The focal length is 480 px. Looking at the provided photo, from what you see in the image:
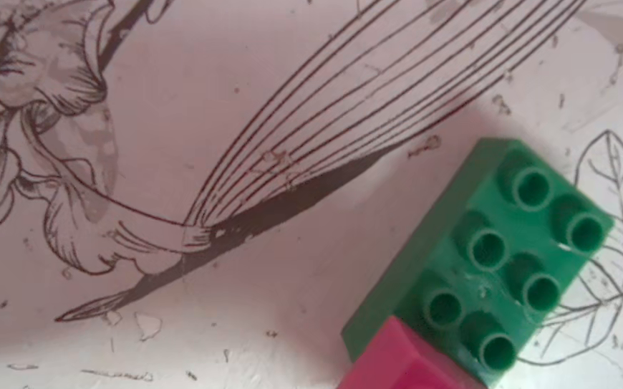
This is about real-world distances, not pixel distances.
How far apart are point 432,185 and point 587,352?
6.4cm

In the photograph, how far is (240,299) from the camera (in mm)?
131

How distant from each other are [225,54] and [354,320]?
0.243ft

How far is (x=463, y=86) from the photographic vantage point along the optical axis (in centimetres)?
12.9

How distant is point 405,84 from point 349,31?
0.020m

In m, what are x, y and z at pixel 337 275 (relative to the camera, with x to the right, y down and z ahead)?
(0.007, 0.020, 0.132)

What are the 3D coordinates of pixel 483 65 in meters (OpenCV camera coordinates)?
(0.045, -0.032, 0.129)

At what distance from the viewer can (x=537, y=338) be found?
0.138m

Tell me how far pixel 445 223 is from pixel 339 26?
0.177 feet

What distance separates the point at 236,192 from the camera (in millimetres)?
127

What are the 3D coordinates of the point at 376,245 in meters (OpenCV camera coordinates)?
(0.017, 0.013, 0.132)

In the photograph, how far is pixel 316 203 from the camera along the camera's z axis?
0.425 feet

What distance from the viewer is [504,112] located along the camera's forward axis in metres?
0.130

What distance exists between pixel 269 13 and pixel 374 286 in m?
0.073

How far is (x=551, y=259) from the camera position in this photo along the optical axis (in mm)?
115

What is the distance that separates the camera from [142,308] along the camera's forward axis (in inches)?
5.08

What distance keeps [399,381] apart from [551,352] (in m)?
0.069

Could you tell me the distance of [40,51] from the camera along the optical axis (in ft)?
0.393
